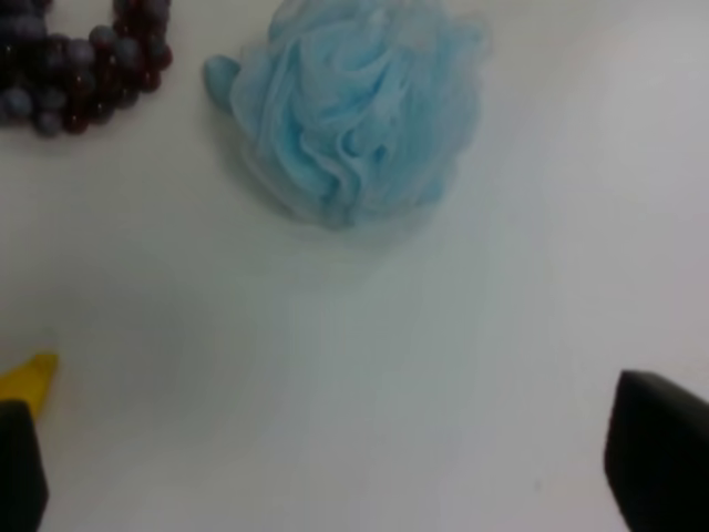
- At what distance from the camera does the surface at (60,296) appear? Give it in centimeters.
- About 41.2 cm.
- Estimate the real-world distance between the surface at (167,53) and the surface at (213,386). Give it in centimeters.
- About 21.8 cm.
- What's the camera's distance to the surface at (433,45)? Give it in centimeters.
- About 34.4 cm.
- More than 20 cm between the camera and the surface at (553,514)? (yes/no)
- Yes.
